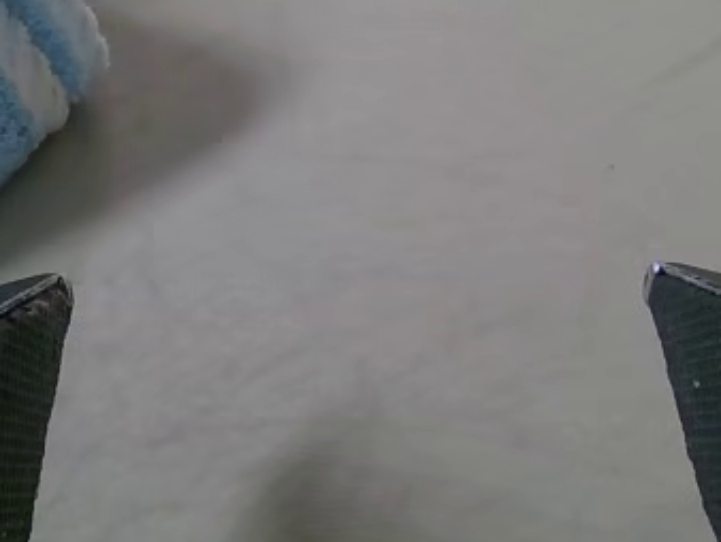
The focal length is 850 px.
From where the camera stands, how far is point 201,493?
0.400ft

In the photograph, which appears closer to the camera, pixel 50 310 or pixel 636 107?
pixel 50 310

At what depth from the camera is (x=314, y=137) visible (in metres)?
0.16

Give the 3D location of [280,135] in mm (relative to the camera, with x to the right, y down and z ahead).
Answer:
(-15, -26, 158)

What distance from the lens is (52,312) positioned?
3.64 inches

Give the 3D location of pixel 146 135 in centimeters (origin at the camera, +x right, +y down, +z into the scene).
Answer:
(-4.2, -2.7, 16.2)

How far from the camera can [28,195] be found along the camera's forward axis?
0.514ft

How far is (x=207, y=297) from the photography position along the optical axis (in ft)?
0.46

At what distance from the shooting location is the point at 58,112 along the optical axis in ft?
0.52

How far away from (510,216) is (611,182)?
0.02 m

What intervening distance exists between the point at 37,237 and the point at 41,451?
0.07 metres

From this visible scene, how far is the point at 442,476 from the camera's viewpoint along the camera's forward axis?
4.76 inches

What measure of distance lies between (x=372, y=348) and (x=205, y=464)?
3.1 cm

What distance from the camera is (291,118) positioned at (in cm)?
16.1

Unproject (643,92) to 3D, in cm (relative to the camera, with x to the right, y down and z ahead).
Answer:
(5.2, -3.3, 15.9)

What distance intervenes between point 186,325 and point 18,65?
59 millimetres

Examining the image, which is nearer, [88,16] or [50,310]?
[50,310]

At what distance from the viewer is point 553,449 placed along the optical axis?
0.12 meters

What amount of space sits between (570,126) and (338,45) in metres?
0.05

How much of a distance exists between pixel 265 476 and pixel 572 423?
44mm
